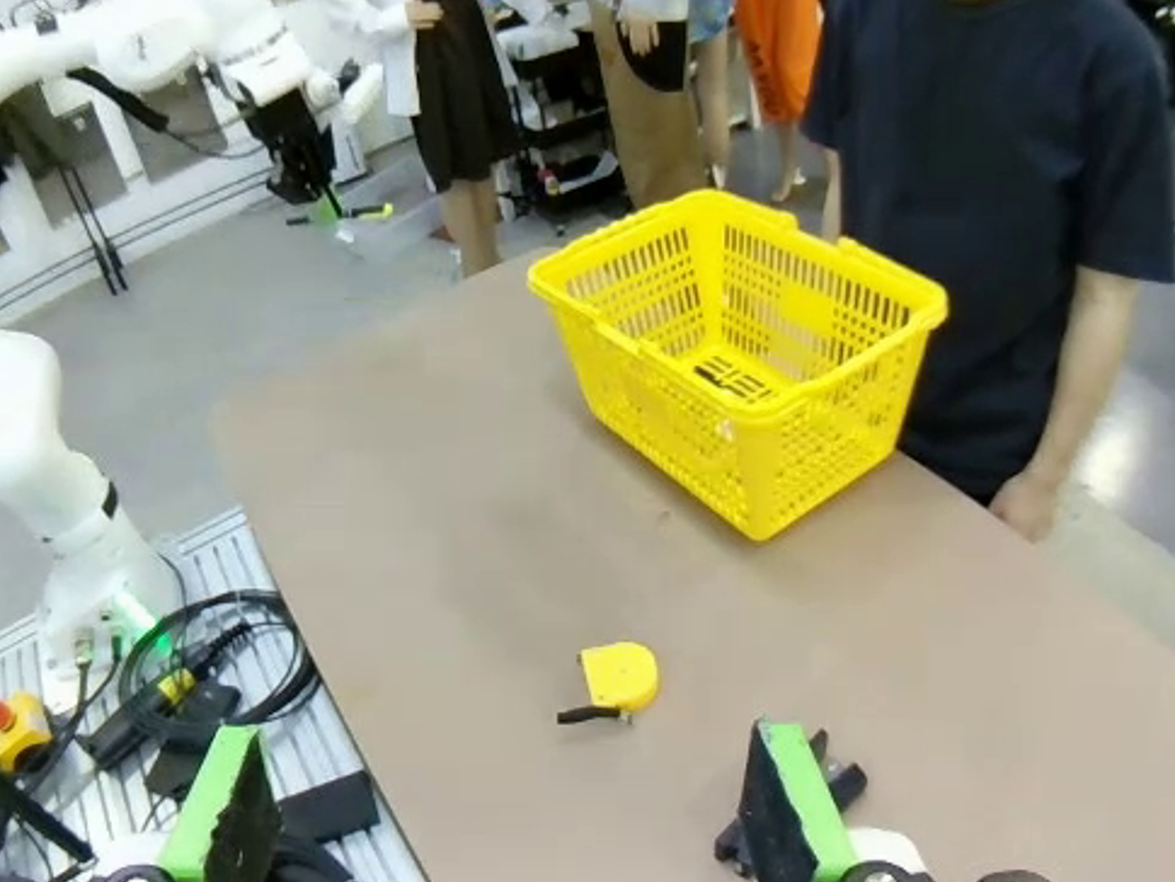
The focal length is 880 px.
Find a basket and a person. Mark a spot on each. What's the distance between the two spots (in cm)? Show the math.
Basket: at (742, 357), depth: about 104.7 cm
Person: at (996, 163), depth: about 68.2 cm
Offset in the image plane: about 20.8 cm
Depth offset = 104.7 - 68.2 = 36.5 cm
Distance = sqrt(offset in the image plane^2 + depth offset^2) = sqrt(20.8^2 + 36.5^2) = 42.0 cm
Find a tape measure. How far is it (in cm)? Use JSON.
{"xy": [618, 674], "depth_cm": 71.9}
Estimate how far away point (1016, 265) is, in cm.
72.4
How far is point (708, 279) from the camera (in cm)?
102.9
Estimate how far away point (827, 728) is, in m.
0.632
